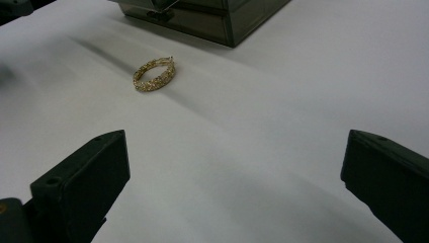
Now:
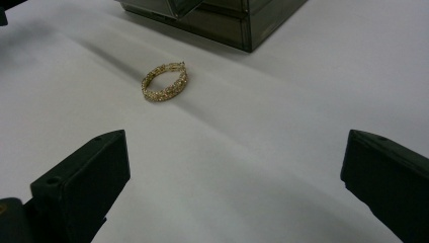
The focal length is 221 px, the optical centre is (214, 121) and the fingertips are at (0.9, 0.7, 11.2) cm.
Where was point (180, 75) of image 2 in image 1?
[168, 67]
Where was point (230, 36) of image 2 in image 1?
[215, 34]
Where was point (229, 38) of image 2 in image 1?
[214, 36]
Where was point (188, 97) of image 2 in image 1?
[176, 88]
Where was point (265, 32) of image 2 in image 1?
[247, 29]
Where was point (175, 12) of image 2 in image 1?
[157, 6]
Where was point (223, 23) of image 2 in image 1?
[208, 21]
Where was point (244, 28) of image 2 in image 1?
[226, 25]
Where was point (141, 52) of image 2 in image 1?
[135, 50]
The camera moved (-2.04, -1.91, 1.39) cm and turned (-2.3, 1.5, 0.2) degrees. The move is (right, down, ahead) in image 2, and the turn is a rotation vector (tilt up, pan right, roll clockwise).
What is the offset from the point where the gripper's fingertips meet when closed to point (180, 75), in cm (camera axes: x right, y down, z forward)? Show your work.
Same point in image 1: (168, 67)
Lens distortion: small
Corrected for the turn = (168, 67) rotated by (2.3, -1.5, -0.2) degrees = (161, 57)
Parallax in x = 161 − 180 = -19 px
Pixels from centre = 161 − 214 = -53 px
Depth = (focal length × move right − pixels from centre × move ahead) ÷ parallax = (221 × (-2.04) − (-53) × 1.39) ÷ (-19) = (-450.84 − (-73.67)) ÷ (-19) = -377.17 ÷ (-19) = 19.9 cm
Right of the camera = (x − centre x) × depth ÷ focal length = (180 − 214) × 19.9 ÷ 221 = -3.1 cm
Down from the camera = (y − centre y) × depth ÷ focal length = (75 − 121) × 19.9 ÷ 221 = -4.1 cm
Offset = (right, down, depth) − fingertips = (-3.1, -4.1, 19.9) − (0.9, 0.7, 11.2) = (-4.0, -4.8, 8.7) cm
Is that point where the fingertips would close? no
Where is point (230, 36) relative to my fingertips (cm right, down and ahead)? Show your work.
Same point in image 1: (215, 34)
Lens distortion: small
Corrected for the turn = (215, 34) rotated by (2.3, -1.5, -0.2) degrees = (209, 24)
Parallax in x = 209 − 230 = -21 px
Pixels from centre = 209 − 214 = -5 px
Depth = (focal length × move right − pixels from centre × move ahead) ÷ parallax = (221 × (-2.04) − (-5) × 1.39) ÷ (-21) = (-450.84 − (-6.95)) ÷ (-21) = -443.89 ÷ (-21) = 21.1 cm
Right of the camera = (x − centre x) × depth ÷ focal length = (230 − 214) × 21.1 ÷ 221 = 1.5 cm
Down from the camera = (y − centre y) × depth ÷ focal length = (36 − 121) × 21.1 ÷ 221 = -8.1 cm
Offset = (right, down, depth) − fingertips = (1.5, -8.1, 21.1) − (0.9, 0.7, 11.2) = (0.6, -8.8, 9.9) cm
Is that point where the fingertips would close? no
